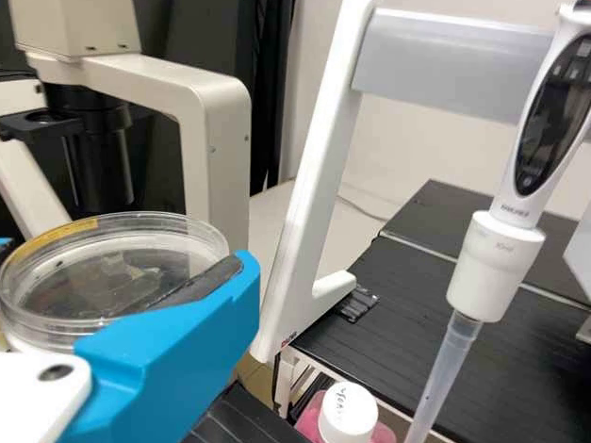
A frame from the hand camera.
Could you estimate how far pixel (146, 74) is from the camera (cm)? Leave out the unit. 26.1
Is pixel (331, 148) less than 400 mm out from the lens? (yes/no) Yes
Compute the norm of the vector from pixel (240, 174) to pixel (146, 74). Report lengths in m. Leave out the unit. 0.084
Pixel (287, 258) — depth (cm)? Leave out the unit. 31.9
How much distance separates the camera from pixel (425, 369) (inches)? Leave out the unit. 14.7
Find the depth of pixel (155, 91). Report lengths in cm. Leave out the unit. 26.0
